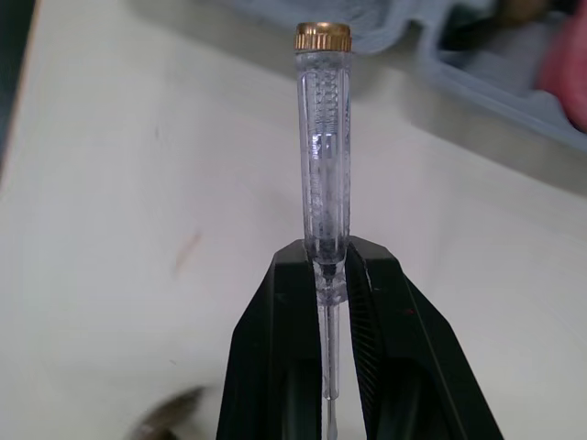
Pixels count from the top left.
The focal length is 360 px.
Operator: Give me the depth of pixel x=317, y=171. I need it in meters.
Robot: 0.088 meters.
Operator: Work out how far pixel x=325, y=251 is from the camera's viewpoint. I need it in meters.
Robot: 0.093 meters.
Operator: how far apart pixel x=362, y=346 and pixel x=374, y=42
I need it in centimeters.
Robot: 11.0 centimeters.
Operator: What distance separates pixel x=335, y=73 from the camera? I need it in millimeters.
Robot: 80 millimeters.
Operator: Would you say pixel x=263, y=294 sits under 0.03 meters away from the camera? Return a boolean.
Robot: False
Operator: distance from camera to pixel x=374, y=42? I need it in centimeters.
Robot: 13.1 centimeters.
